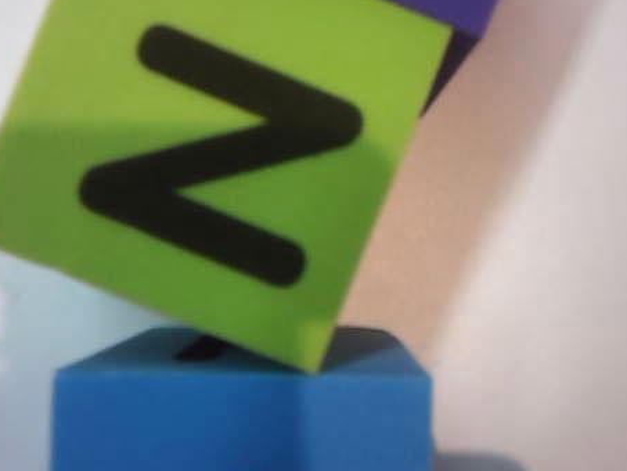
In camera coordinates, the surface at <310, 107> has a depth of 0.082 metres.
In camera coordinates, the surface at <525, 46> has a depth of 0.134 metres.
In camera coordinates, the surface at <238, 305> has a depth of 0.082 metres.
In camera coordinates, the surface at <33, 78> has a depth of 0.082 metres.
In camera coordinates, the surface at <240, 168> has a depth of 0.082 metres.
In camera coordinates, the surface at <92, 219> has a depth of 0.082 metres.
